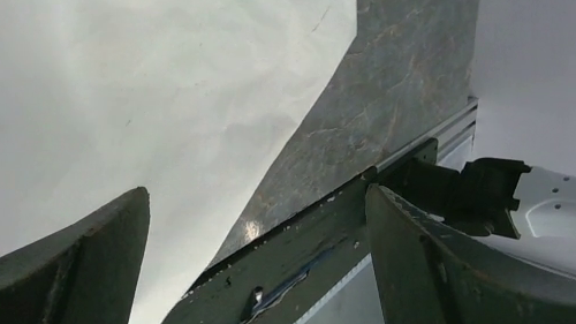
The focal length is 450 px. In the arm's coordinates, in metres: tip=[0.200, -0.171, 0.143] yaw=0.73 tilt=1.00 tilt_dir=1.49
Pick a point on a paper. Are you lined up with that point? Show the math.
Paper: at (112, 24)
Where the gripper would land, going straight down: (67, 128)
Error right in the image ~ 0.030 m
Error up in the image ~ 0.053 m
Image right, in the arm's axes = (cos(yaw), sin(yaw)) = (cos(0.73), sin(0.73)) = (0.745, 0.667)
Image up, in the arm's axes = (-sin(yaw), cos(yaw)) = (-0.667, 0.745)
Move = error right * image right + error up * image up = 0.030 * (0.745, 0.667) + 0.053 * (-0.667, 0.745) = (-0.013, 0.059) m
Target = tip + move = (0.200, -0.171) + (-0.013, 0.059) = (0.187, -0.112) m
Distance to move = sqrt((-0.013)**2 + 0.059**2) = 0.060 m
Lined up (within 0.02 m)? 0.060 >= 0.02, so no
